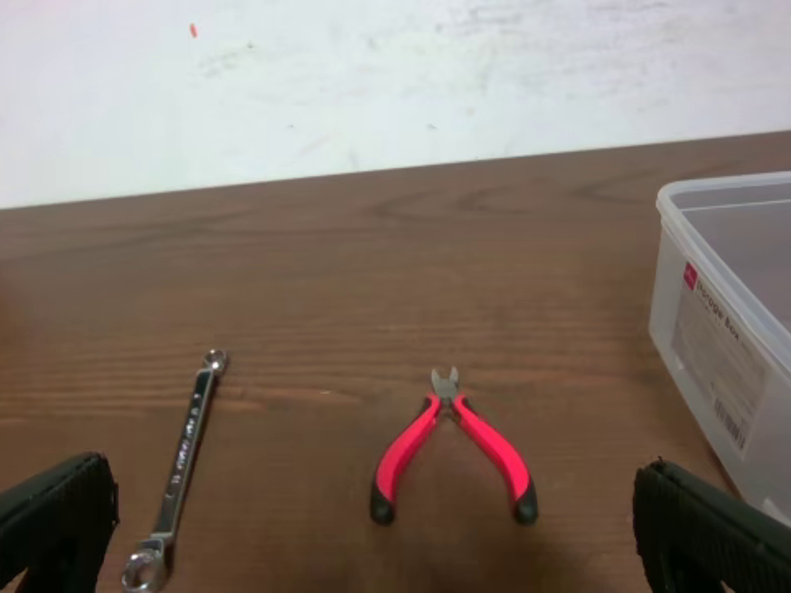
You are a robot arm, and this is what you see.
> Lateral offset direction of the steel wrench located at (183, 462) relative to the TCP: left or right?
Left.
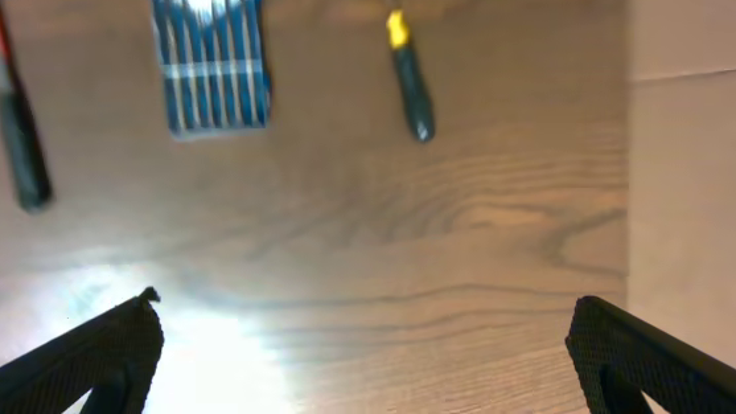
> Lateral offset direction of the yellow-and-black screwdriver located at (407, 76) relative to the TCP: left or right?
Right.
